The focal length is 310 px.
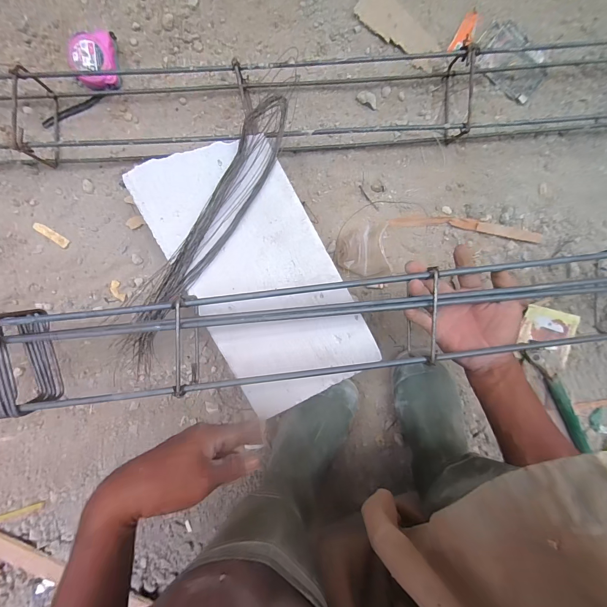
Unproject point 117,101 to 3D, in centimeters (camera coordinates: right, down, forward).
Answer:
(-28.7, -31.3, 47.7)

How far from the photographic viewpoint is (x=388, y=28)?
0.47 meters

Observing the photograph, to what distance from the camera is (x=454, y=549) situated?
0.725 ft

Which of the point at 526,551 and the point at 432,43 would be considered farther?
the point at 432,43

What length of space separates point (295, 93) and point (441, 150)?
250 mm

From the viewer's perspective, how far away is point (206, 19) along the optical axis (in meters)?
0.47

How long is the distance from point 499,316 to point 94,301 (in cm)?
59.7

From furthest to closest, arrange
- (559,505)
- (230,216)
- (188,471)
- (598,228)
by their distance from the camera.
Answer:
(598,228) → (230,216) → (188,471) → (559,505)

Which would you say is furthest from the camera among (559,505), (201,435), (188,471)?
(201,435)

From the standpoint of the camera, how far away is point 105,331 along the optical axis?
1.167 ft

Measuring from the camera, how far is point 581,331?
1.752ft

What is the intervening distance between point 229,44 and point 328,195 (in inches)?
10.64

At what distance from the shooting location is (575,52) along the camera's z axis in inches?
19.06

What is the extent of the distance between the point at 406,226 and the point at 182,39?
1.481ft

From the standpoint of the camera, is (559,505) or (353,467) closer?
(559,505)

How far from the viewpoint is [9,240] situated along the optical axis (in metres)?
0.50

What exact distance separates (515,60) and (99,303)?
2.512ft

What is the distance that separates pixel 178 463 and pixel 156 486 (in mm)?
24

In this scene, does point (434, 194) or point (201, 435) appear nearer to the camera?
point (201, 435)

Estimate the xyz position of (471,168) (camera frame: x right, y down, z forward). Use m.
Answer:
(0.277, -0.222, 0.506)

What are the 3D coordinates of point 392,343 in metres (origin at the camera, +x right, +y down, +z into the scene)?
(0.154, 0.069, 0.529)

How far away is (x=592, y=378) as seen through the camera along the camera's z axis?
53.7 cm

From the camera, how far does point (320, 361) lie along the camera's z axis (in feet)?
1.42
